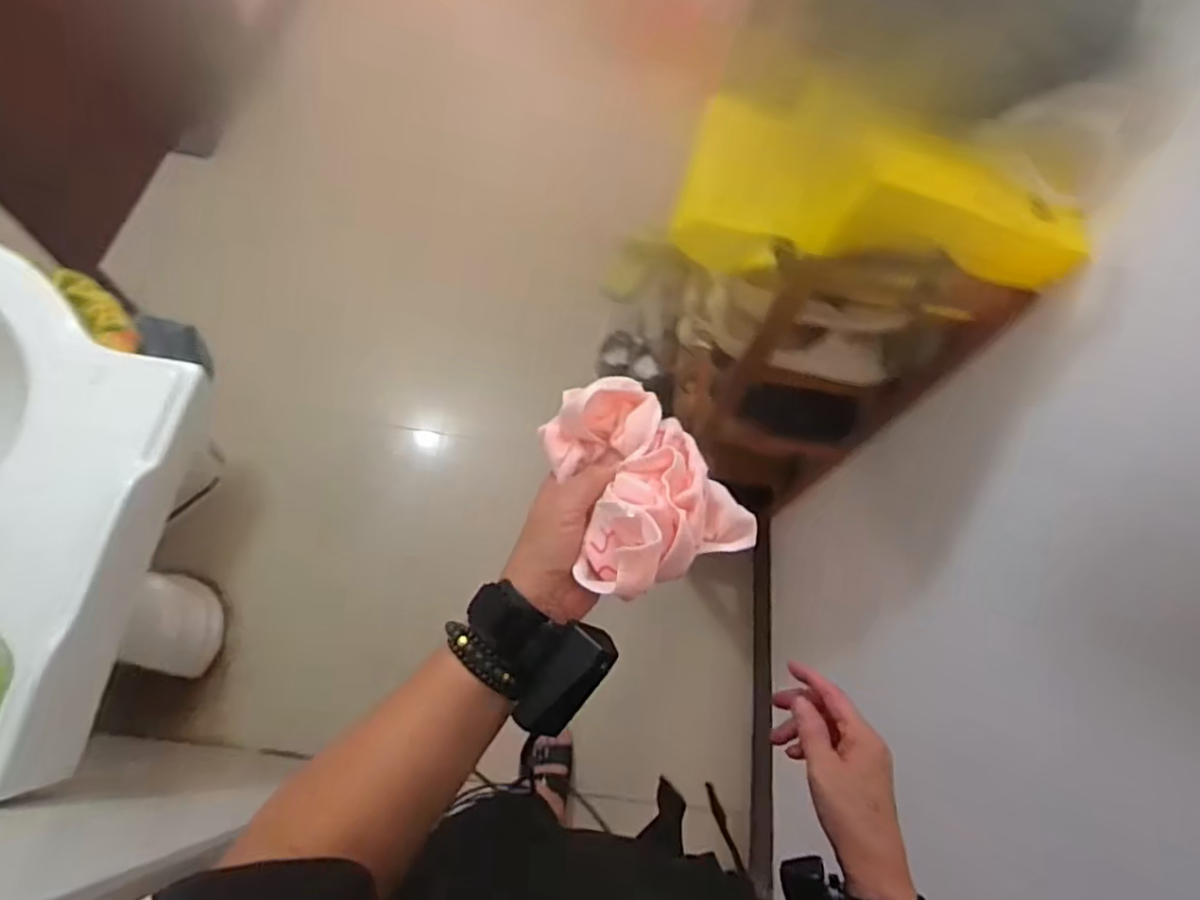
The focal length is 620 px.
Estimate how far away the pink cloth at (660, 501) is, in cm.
41.2
